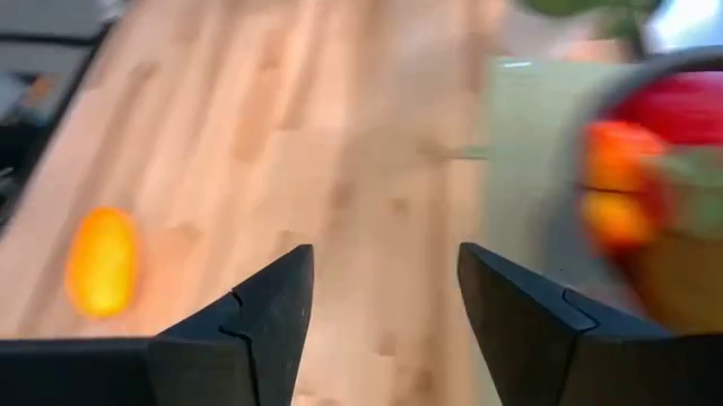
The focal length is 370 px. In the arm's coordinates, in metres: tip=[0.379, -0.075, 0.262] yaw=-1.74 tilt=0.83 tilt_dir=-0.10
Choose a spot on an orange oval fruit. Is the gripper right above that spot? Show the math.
Orange oval fruit: pixel (102, 266)
Going straight down, the gripper lands at: (391, 347)
Error right in the image ~ -0.273 m
Error up in the image ~ 0.067 m
Image right, in the arm's axes = (cos(yaw), sin(yaw)) = (cos(-1.74), sin(-1.74)) = (-0.168, -0.986)
Image up, in the arm's axes = (-sin(yaw), cos(yaw)) = (0.986, -0.168)
Move = error right * image right + error up * image up = -0.273 * (-0.168, -0.986) + 0.067 * (0.986, -0.168) = (0.112, 0.258) m
New position = tip + move = (0.379, -0.075) + (0.112, 0.258) = (0.491, 0.183) m
Distance to move = sqrt(0.112**2 + 0.258**2) = 0.281 m
Lined up (within 0.02 m)? 0.281 >= 0.02, so no
